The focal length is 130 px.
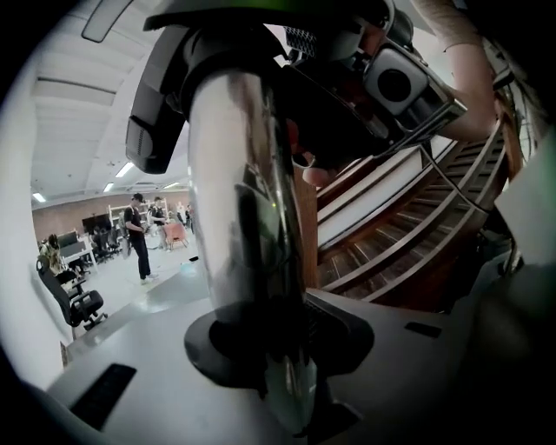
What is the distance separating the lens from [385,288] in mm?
587

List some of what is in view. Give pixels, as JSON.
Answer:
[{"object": "shiny metal vacuum wand", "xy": [247, 201]}]

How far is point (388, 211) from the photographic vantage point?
41.3 cm

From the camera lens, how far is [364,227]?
0.446 metres

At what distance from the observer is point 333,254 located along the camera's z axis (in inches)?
19.67
